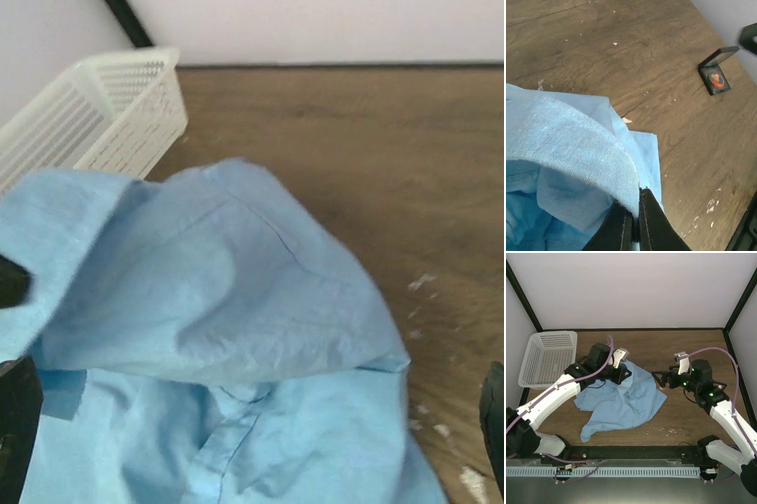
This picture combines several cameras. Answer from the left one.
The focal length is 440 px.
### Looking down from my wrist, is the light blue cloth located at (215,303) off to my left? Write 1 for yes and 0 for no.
1

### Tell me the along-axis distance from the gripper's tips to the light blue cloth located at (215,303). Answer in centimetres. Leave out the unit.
11.3

